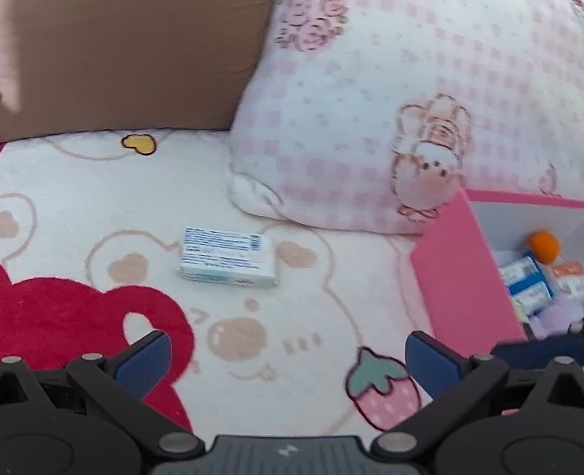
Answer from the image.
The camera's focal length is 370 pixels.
Estimate how far from the lens the point at <17, 330> is. About 23.8 cm from the camera.
Taking 50 cm as the threshold, is the point at <374, 351> beyond it from the camera? True or false? false
Report the depth value at the point at <511, 393>. It's about 7.9 cm away.
Tell me the distance from the camera to the point at <201, 190>. Looks like 36.8 cm.
Give the depth of the point at <129, 193> relative to the camera. It's about 34.2 cm away.
Now determine: the point at <221, 257> or the point at <276, 411>, which is farther from the camera? The point at <221, 257>, it's more distant.
